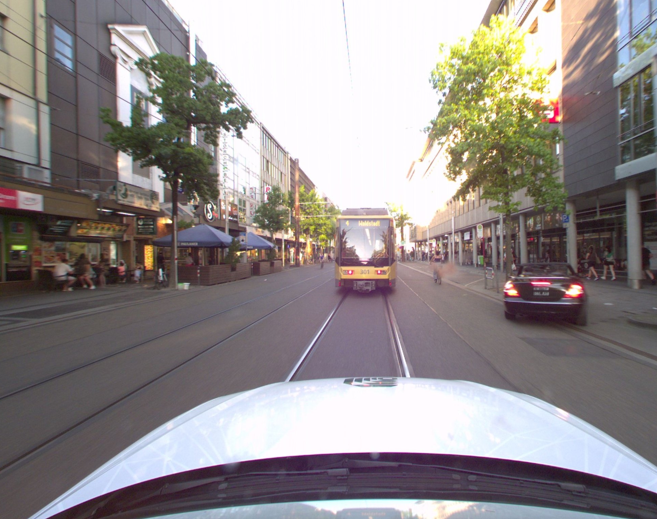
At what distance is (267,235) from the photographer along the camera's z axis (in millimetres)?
35100

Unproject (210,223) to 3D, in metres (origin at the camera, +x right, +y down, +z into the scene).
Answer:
(-7.86, -2.48, 23.65)

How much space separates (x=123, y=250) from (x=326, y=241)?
148ft

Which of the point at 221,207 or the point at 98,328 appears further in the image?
the point at 221,207

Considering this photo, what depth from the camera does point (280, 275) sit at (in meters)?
24.7

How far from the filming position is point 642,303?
324 inches

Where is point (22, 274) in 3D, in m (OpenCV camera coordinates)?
(-11.62, 0.55, 14.23)

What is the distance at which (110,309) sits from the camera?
1080 cm

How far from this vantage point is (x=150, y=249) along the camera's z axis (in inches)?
846

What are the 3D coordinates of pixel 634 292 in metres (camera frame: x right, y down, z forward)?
(10.38, 1.11, 10.01)

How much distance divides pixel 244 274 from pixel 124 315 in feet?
41.9

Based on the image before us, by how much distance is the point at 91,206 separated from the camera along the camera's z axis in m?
14.1

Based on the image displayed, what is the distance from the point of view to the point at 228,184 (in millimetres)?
30189

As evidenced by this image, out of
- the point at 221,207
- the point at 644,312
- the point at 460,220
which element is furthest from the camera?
the point at 460,220

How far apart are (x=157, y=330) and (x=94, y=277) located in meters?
10.7

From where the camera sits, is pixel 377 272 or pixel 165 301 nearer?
pixel 377 272

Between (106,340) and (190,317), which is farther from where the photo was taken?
(190,317)

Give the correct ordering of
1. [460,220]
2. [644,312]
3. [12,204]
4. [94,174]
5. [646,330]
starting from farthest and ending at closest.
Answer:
[460,220] → [94,174] → [12,204] → [644,312] → [646,330]

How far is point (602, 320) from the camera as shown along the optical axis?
685 centimetres

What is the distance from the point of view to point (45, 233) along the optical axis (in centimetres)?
1498

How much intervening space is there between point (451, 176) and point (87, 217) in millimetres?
14559

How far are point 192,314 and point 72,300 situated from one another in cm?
638

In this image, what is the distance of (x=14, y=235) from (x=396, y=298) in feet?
47.8
